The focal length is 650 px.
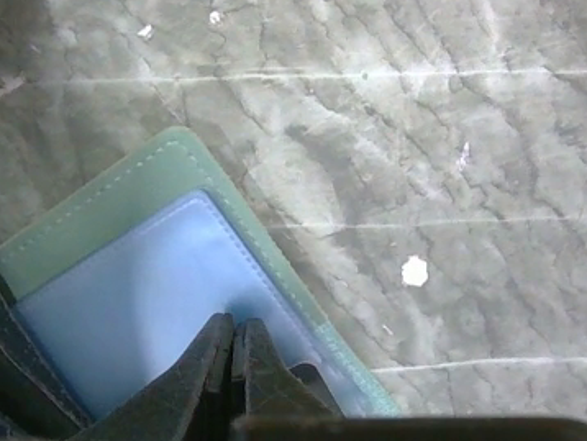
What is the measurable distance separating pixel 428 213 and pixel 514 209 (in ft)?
0.066

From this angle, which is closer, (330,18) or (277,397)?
(277,397)

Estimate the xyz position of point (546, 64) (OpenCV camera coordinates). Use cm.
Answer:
(5.5, -3.4, 14.5)

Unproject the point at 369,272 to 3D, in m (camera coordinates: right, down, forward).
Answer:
(0.019, 0.013, 0.159)

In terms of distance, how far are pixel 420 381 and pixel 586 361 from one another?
0.043m

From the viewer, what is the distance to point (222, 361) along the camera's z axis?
113 mm

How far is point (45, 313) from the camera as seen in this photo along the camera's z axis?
150mm

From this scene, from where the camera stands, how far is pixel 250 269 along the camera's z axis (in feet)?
0.484

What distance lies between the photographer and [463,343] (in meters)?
0.166

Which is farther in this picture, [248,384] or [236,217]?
[236,217]

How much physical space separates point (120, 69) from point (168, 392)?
7.7 centimetres

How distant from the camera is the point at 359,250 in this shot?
157mm

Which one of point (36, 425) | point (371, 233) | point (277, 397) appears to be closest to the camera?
point (277, 397)

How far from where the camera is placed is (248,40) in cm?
14.1

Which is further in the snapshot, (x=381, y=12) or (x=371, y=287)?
(x=371, y=287)

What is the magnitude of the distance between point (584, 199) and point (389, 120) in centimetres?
5.1

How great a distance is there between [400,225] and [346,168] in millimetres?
19

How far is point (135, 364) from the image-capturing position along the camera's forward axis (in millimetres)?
154

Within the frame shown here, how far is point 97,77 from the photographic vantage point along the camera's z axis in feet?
0.465

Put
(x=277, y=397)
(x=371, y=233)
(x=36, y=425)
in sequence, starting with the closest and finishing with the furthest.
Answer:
(x=277, y=397) → (x=36, y=425) → (x=371, y=233)

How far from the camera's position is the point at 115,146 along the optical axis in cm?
14.6

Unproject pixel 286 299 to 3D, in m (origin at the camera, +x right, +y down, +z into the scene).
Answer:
(-0.002, 0.019, 0.151)

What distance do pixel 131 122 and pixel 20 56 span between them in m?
0.028
